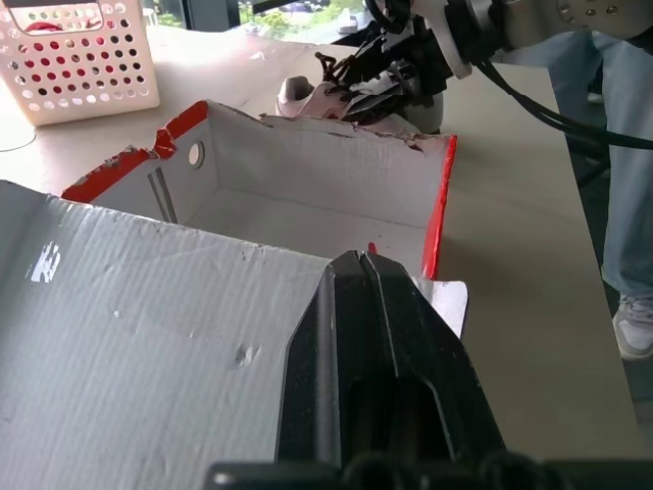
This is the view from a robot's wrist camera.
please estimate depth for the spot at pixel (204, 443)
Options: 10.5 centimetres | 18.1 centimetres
10.5 centimetres

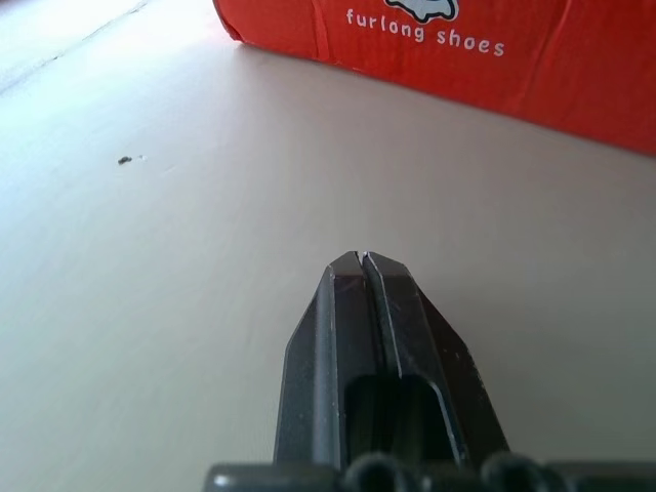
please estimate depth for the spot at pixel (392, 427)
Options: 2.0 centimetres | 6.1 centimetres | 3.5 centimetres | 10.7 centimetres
6.1 centimetres

